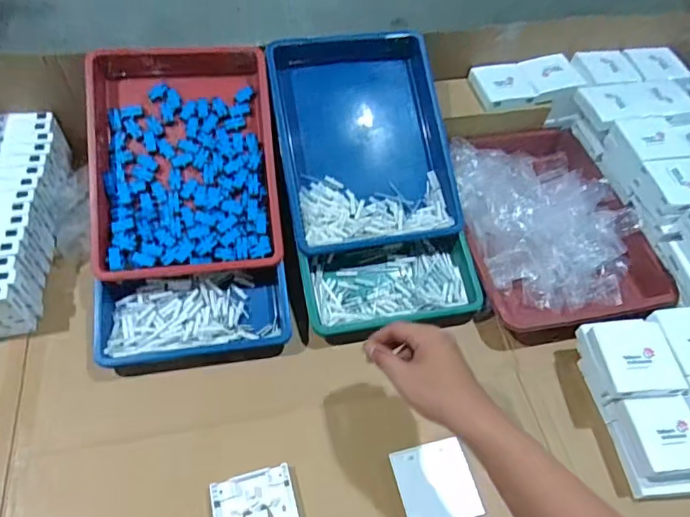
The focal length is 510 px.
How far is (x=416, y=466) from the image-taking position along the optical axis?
23.28 inches

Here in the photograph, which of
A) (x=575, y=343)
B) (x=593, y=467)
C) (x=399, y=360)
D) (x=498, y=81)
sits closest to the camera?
(x=399, y=360)

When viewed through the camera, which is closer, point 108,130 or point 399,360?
point 399,360

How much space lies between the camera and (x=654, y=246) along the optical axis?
71.7cm

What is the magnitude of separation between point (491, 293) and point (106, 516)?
522mm

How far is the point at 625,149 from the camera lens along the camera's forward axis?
2.440ft

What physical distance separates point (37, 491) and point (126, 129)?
1.489 ft

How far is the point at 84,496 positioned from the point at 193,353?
18.8cm

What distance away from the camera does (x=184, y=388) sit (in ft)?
2.00

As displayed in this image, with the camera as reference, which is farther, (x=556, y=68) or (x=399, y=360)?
(x=556, y=68)

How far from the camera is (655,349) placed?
0.60 m

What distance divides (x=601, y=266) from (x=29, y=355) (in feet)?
2.55

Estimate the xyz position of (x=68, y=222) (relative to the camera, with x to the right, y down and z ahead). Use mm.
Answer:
(-392, -51, 718)

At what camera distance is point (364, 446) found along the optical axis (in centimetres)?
59.6

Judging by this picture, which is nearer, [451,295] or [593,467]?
[593,467]

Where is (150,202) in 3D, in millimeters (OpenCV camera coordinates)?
(-261, -76, 680)

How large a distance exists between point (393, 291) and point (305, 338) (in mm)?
137

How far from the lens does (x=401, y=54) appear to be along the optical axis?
0.76m

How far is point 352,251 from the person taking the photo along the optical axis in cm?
70.6

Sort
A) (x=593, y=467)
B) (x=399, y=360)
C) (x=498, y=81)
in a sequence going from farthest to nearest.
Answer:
1. (x=498, y=81)
2. (x=593, y=467)
3. (x=399, y=360)

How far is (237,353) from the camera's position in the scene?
65.3 cm

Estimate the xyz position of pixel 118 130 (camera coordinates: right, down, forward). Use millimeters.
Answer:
(-309, -174, 690)

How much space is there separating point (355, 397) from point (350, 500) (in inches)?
4.50
